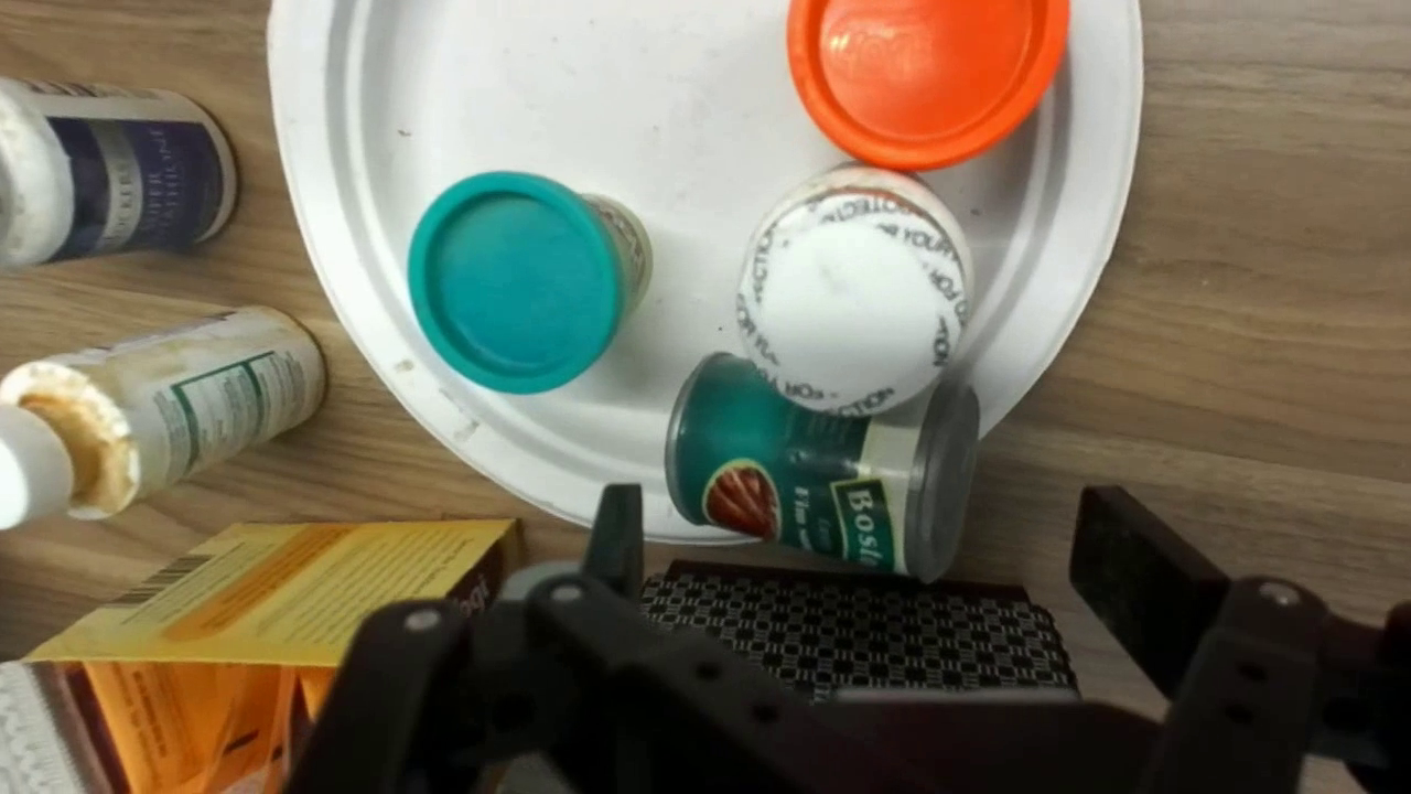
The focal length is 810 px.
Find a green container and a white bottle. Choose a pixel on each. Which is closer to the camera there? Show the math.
Green container: at (844, 486), depth ≈ 17.1 cm
White bottle: at (135, 411), depth ≈ 19.7 cm
Compare the depths: 17.1 < 19.7
Closer to the camera: green container
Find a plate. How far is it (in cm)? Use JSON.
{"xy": [620, 95], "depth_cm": 21.7}
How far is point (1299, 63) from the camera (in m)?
0.186
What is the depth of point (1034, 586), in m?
0.237
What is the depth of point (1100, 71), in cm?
17.7
